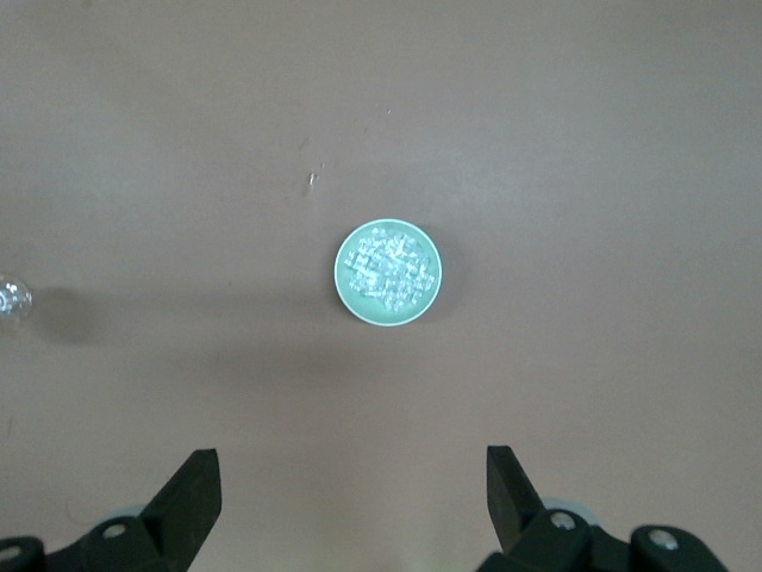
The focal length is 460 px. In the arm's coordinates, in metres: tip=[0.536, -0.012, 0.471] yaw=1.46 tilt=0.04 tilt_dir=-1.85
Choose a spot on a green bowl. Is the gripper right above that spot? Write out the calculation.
Green bowl: at (372, 310)
Going straight down, the gripper lands at: (384, 295)
Gap right in the image ~ -0.017 m
Gap up in the image ~ -0.019 m
Image right, in the arm's axes = (cos(yaw), sin(yaw)) = (cos(1.46), sin(1.46)) = (0.111, 0.994)
Image up, in the arm's axes = (-sin(yaw), cos(yaw)) = (-0.994, 0.111)
Move = gap right * image right + gap up * image up = -0.017 * (0.111, 0.994) + (-0.019) * (-0.994, 0.111) = (0.017, -0.019) m
Goal = tip + move = (0.536, -0.012) + (0.017, -0.019) = (0.553, -0.031) m
Distance to move = sqrt(0.017**2 + (-0.019)**2) = 0.025 m
Lined up (within 0.02 m)? 0.025 >= 0.02, so no
